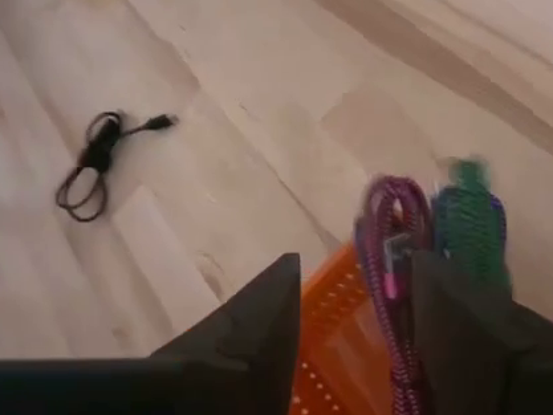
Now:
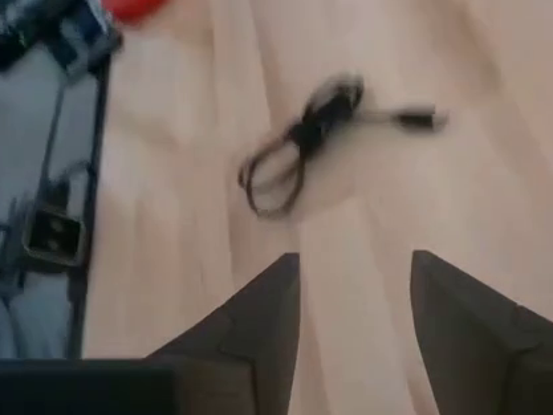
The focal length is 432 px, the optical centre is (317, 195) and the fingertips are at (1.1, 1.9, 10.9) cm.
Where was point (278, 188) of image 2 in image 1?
[91, 199]
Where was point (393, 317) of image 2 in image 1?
[186, 245]
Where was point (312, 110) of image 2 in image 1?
[91, 139]
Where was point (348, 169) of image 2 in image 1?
[131, 168]
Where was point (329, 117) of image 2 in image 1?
[107, 141]
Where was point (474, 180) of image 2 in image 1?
[202, 148]
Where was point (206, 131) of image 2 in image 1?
[24, 186]
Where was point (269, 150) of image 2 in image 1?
[73, 176]
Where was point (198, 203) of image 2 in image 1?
[37, 236]
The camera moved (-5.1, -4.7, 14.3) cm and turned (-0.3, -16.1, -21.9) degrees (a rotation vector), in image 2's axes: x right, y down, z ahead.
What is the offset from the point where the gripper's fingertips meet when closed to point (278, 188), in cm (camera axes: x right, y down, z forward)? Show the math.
Match in image 1: (91, 199)
Lens distortion: small
With the camera's turn undone = (91, 199) rotated by (0.3, 16.1, 21.9) degrees = (240, 141)
Shift in y = 141 − 188 = -47 px
Pixels from centre = 141 − 195 = -54 px
Depth = (focal length × move down − pixels from centre × move ahead) / shift = (432 × (-4.7) − (-54) × 14.3) / (-47) = (-2030.4 − (-772.2)) / (-47) = -1258.2 / (-47) = 26.8 cm
Right of the camera = (x − centre x) × depth / focal length = (278 − 317) × 26.8 / 432 = -2.4 cm
Down from the camera = (y − centre y) × depth / focal length = (188 − 195) × 26.8 / 432 = -0.4 cm
Offset = (right, down, depth) − fingertips = (-2.4, -0.4, 26.8) − (1.1, 1.9, 10.9) = (-3.5, -2.3, 15.9) cm
If I closed now, would that point be between the fingertips? no
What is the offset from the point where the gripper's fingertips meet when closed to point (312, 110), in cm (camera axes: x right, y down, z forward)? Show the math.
Match in image 1: (91, 139)
Lens distortion: small
With the camera's turn undone = (91, 139) rotated by (0.3, 16.1, 21.9) degrees = (259, 90)
Shift in x = 259 − 312 = -53 px
Pixels from centre = 259 − 317 = -58 px
Depth = (focal length × move right − pixels from centre × move ahead) / shift = (432 × (-5.1) − (-58) × 14.3) / (-53) = (-2203.2 − (-829.4)) / (-53) = -1373.8 / (-53) = 25.9 cm
Right of the camera = (x − centre x) × depth / focal length = (312 − 317) × 25.9 / 432 = -0.3 cm
Down from the camera = (y − centre y) × depth / focal length = (110 − 195) × 25.9 / 432 = -5.1 cm
Offset = (right, down, depth) − fingertips = (-0.3, -5.1, 25.9) − (1.1, 1.9, 10.9) = (-1.4, -7.0, 15.0) cm
If I closed now, would that point be between the fingertips? no
